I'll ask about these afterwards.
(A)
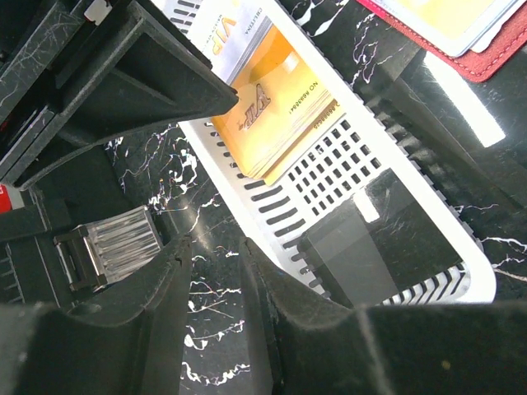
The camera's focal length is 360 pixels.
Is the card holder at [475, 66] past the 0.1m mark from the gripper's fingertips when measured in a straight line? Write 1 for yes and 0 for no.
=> 1
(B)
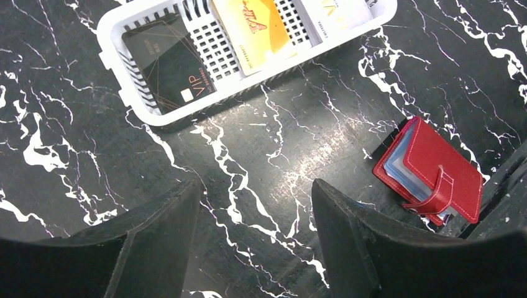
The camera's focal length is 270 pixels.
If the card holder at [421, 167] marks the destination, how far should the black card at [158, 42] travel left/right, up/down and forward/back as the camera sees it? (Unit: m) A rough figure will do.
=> right by 0.26m, down by 0.12m, forward by 0.02m
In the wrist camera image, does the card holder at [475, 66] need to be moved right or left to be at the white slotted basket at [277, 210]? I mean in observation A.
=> left
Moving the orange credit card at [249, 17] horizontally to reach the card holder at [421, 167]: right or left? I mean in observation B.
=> right
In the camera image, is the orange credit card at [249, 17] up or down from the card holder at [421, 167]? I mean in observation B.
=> up
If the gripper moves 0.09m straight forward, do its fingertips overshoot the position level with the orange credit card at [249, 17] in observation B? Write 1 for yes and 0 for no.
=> 0
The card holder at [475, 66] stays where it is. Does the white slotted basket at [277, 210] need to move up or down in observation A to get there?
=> up
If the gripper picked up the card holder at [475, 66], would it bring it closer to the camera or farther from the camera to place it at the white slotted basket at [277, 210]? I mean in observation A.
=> farther
